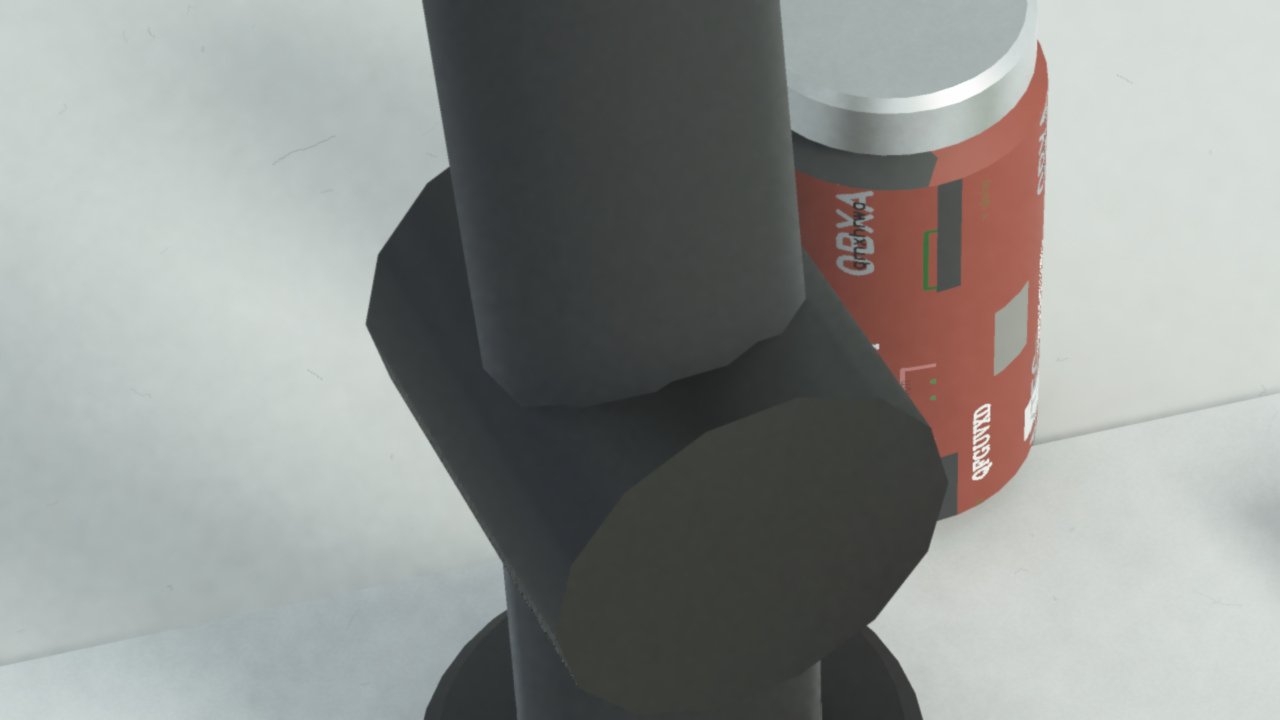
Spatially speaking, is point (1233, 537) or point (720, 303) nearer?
point (720, 303)

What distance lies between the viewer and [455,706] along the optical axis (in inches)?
35.53

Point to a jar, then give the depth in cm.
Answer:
[931,206], 89.8 cm

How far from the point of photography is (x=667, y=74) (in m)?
0.73

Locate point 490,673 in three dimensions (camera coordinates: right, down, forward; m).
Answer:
(-0.029, 0.060, 0.908)

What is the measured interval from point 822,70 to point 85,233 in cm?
22.3

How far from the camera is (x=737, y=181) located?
75.4 cm

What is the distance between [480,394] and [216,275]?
9.55 inches

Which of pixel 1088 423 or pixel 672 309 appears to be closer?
pixel 672 309

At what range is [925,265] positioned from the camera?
2.986ft

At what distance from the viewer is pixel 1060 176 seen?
104.4 centimetres

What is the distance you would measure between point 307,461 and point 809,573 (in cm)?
21.2

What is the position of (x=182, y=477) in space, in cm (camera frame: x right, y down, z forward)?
(-9.6, 2.5, 99.5)

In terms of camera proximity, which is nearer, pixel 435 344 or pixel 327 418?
pixel 435 344

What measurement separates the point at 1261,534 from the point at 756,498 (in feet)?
0.69

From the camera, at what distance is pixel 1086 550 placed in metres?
0.97

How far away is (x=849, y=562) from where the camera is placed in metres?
0.81

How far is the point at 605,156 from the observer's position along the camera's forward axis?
0.74 metres
